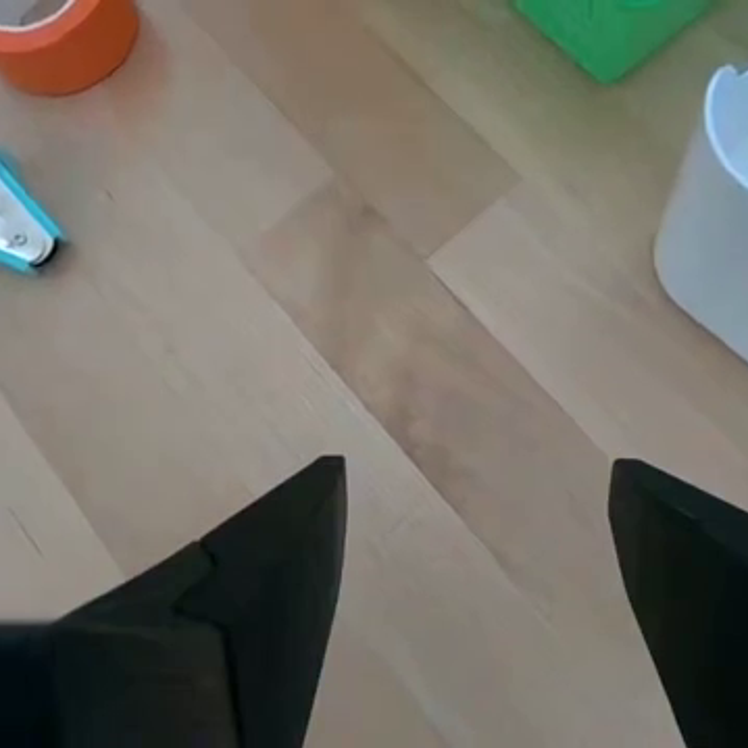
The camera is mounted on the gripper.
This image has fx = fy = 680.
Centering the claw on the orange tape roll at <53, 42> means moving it 14.3cm left and 8.2cm up.
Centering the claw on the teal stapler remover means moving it 15.6cm left and 2.0cm up.
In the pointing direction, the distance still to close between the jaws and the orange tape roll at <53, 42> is 17.0cm.
